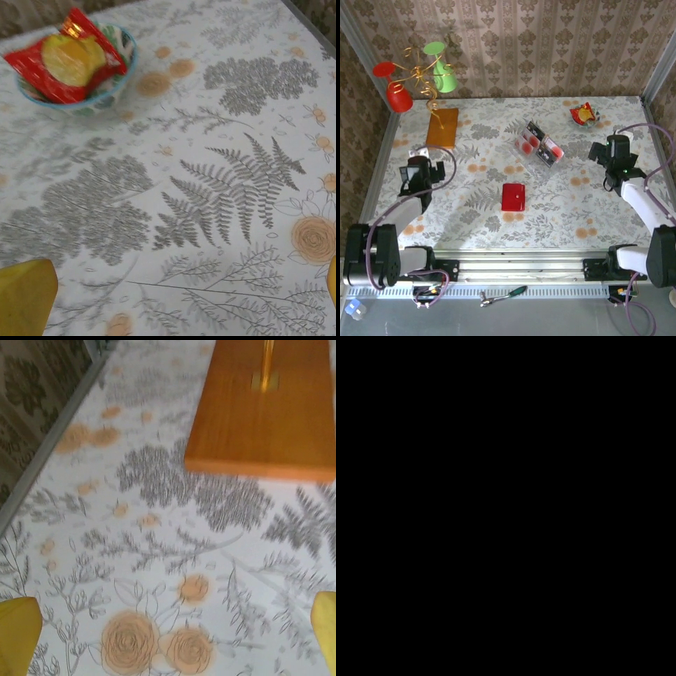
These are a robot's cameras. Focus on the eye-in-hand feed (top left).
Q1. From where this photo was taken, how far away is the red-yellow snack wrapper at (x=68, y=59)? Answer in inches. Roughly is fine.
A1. 11 in

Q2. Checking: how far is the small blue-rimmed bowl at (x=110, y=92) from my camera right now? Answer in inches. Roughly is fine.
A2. 10 in

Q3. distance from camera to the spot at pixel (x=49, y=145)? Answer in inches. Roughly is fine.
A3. 12 in

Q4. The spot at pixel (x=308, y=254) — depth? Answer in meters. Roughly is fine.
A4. 0.22 m

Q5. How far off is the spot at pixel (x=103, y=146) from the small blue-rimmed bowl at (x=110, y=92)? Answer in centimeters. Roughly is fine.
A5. 6 cm

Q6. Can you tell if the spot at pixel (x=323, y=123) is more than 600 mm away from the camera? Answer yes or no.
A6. no

